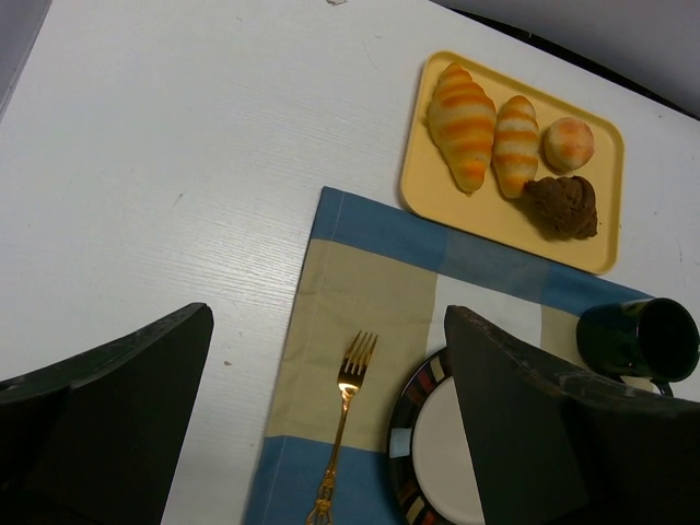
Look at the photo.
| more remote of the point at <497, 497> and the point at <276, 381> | The point at <276, 381>. |
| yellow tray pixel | <481, 212> |
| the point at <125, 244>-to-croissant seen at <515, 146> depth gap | 10.5 centimeters. |
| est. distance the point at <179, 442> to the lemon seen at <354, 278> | Not in this picture. |
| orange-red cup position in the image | No orange-red cup visible. |
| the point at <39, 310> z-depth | 36.8 centimeters. |
